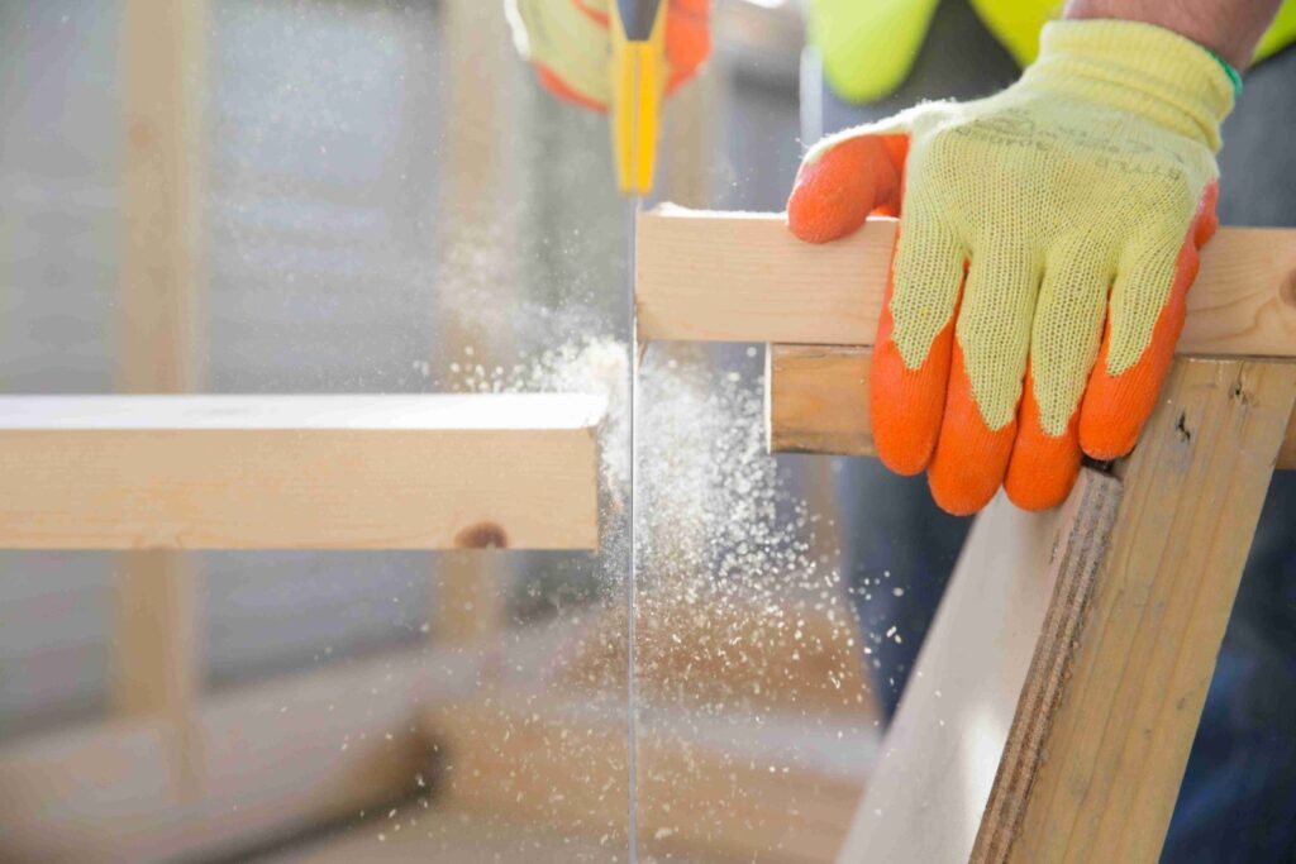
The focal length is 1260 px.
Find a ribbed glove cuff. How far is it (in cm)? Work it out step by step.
Pixel: (1135, 72)
Edges: (1039, 44), (1232, 104)
Size in pixels = √((1232 − 1039)² + (104 − 44)²) = 202 px
Actual size ≈ 8.1 cm
Distance from the camera = focal length × actual size / size in pixels = 1260 × 8.1 / 202 = 50.5 cm
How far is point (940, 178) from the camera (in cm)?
42.2
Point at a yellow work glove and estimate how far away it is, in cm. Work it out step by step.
Pixel: (1029, 254)
Edges: (932, 491), (1130, 24)
Size in pixels = √((1130 − 932)² + (491 − 24)²) = 507 px
Actual size ≈ 17.1 cm
Distance from the camera = focal length × actual size / size in pixels = 1260 × 17.1 / 507 = 42.5 cm
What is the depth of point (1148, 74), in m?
0.504
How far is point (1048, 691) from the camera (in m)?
0.416
